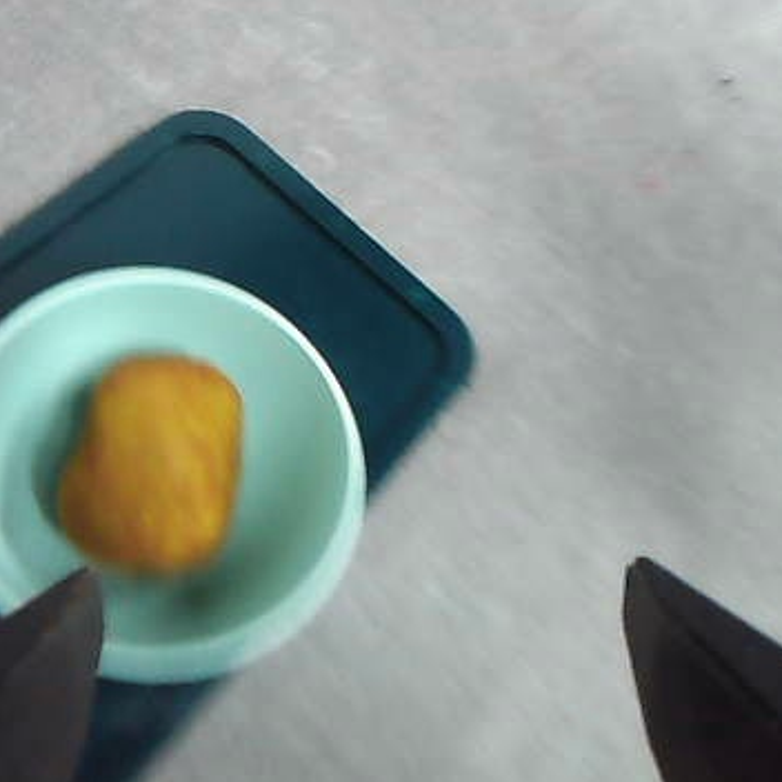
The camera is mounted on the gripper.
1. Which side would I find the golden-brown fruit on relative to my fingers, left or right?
left
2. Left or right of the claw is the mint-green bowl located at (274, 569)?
left
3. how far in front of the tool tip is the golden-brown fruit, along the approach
7 inches
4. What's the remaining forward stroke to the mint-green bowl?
7 inches
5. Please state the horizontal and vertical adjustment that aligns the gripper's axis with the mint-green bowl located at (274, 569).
left 1 inch and down 4 inches
